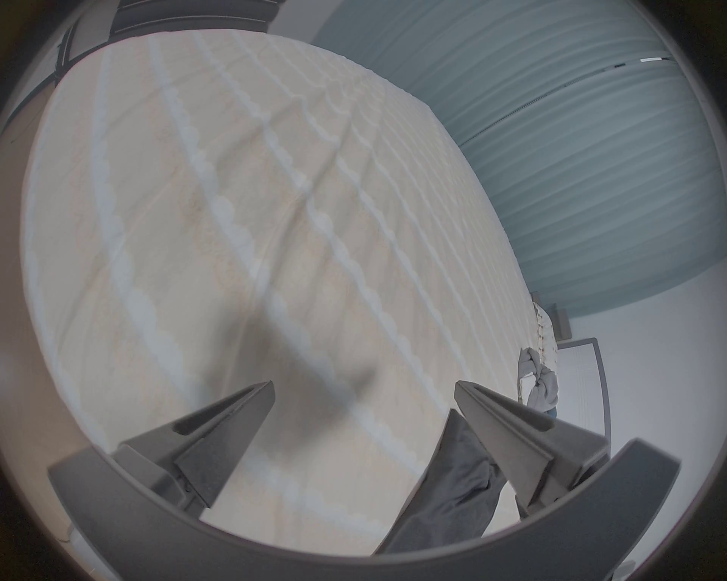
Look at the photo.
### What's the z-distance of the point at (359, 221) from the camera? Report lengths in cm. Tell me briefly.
Maybe 20 centimeters.

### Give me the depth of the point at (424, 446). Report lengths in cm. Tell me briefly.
Maybe 17 centimeters.

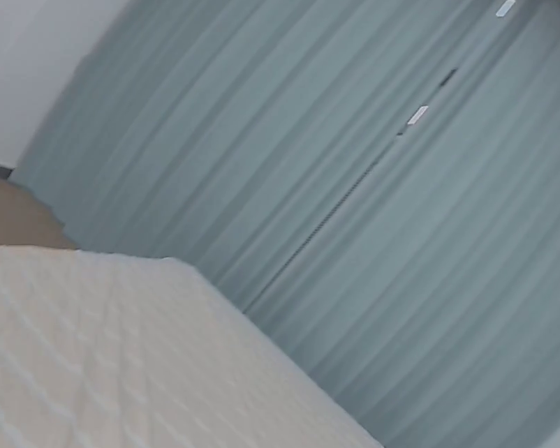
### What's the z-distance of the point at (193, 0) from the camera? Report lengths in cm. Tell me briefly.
Maybe 185 centimeters.

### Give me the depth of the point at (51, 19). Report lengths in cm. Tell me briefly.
Maybe 156 centimeters.

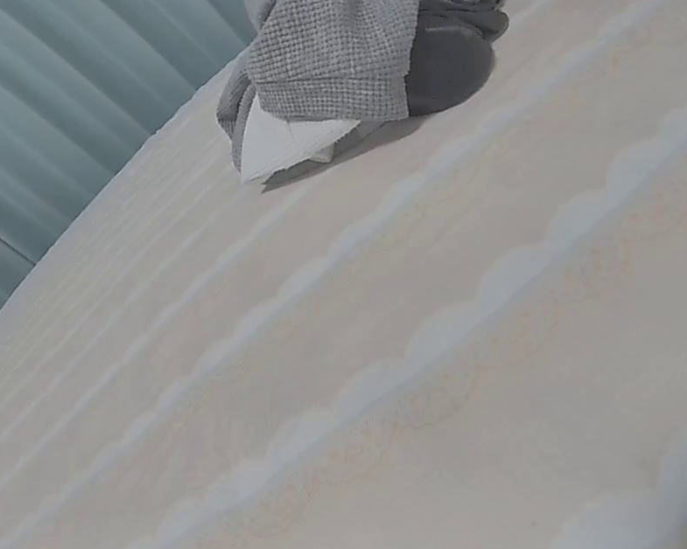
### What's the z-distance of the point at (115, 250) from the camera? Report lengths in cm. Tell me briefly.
Maybe 49 centimeters.

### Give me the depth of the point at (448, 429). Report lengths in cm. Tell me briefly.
Maybe 12 centimeters.

